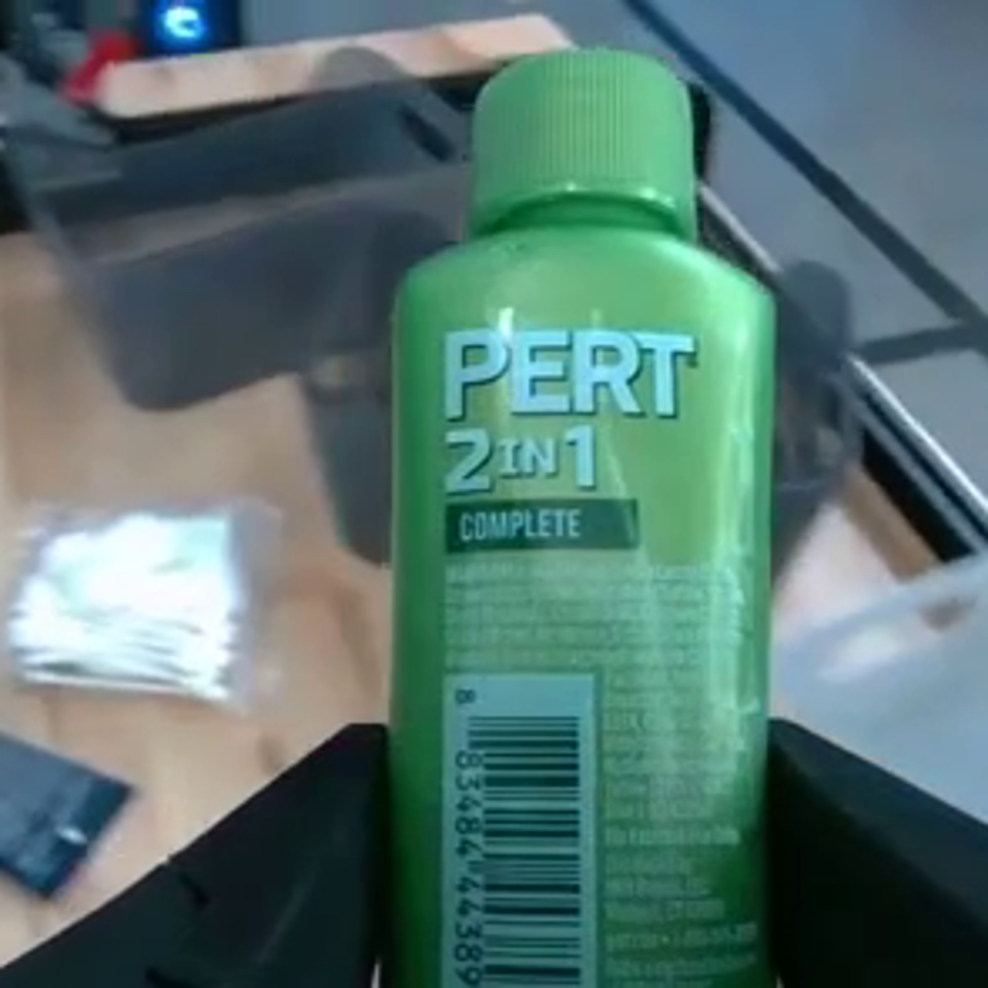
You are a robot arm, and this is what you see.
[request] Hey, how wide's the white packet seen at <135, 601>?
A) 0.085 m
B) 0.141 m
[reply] A
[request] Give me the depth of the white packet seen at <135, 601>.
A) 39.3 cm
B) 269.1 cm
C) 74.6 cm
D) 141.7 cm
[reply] A
